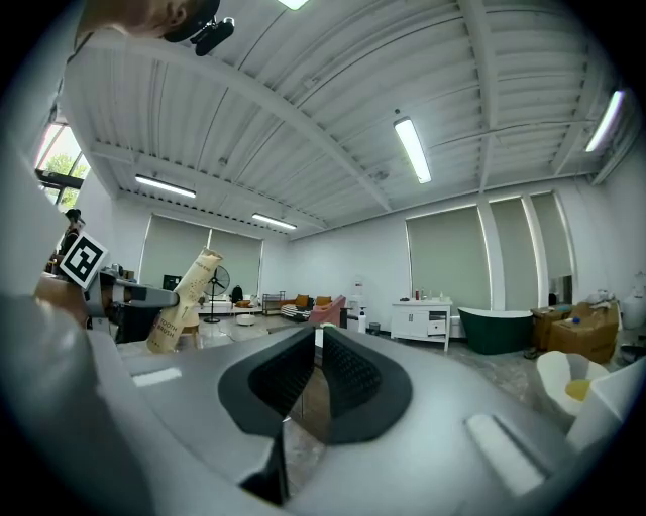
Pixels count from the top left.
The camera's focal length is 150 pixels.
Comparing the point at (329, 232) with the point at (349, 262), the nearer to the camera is the point at (349, 262).
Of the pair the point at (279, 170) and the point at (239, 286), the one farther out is the point at (239, 286).
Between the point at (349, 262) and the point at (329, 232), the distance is 1.14 m.
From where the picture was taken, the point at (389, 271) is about 3.07 m away.
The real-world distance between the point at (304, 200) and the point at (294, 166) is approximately 0.98 m.
